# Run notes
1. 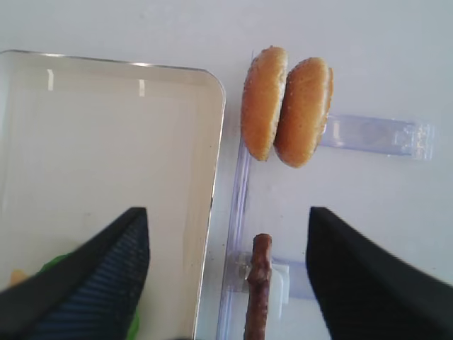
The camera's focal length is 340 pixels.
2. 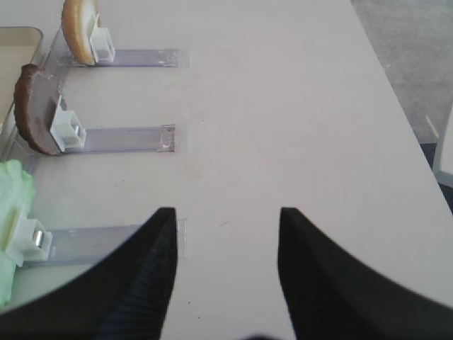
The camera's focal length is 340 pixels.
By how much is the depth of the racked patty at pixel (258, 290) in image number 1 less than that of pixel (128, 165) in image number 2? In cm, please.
13 cm
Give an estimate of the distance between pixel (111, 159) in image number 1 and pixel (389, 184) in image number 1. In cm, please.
28 cm
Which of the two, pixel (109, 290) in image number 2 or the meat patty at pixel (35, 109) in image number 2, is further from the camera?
the meat patty at pixel (35, 109) in image number 2
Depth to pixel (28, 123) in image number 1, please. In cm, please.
37 cm
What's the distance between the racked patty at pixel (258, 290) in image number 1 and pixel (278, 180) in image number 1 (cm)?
12 cm
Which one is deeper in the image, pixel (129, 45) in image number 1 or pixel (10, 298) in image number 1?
pixel (129, 45) in image number 1
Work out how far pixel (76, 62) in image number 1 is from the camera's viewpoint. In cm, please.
36 cm
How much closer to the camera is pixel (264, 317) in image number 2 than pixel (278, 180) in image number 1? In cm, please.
5 cm
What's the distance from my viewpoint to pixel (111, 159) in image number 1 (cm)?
36 cm
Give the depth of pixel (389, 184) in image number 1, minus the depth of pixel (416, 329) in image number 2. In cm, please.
28 cm
